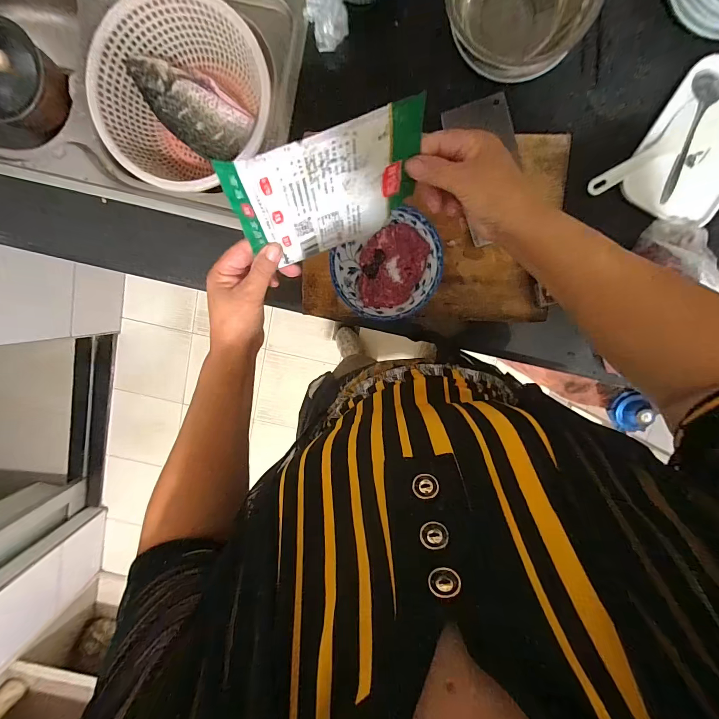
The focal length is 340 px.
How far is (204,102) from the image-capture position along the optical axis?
0.542m

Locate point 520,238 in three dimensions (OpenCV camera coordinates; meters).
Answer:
(0.139, -0.104, 0.292)

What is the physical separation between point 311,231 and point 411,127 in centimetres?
11.9

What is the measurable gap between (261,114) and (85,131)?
0.274m

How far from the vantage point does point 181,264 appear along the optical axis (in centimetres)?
55.5

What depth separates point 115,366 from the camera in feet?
4.398

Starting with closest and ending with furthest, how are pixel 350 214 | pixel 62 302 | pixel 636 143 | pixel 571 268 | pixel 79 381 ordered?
pixel 571 268
pixel 350 214
pixel 636 143
pixel 62 302
pixel 79 381

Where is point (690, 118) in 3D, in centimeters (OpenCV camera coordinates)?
(45.2, -32.9, 46.2)

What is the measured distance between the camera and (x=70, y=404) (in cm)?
135.0

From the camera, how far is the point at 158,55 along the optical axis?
53.9cm

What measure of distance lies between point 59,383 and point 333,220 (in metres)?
1.498

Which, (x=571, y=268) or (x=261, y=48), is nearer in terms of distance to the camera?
(x=571, y=268)

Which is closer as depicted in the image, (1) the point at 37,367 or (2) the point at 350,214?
(2) the point at 350,214

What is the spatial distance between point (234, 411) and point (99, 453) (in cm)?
153.5

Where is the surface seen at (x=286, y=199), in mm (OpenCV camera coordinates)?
(-59, -129, 274)

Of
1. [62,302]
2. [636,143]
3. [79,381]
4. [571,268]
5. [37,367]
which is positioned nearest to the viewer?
[571,268]

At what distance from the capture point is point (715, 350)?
0.230 meters

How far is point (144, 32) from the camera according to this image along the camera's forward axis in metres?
0.510

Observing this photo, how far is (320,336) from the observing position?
1299mm

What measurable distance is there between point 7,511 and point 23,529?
102 mm

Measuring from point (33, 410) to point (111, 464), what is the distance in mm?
352

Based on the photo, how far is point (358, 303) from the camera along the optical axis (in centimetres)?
48.8

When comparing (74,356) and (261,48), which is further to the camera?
(74,356)
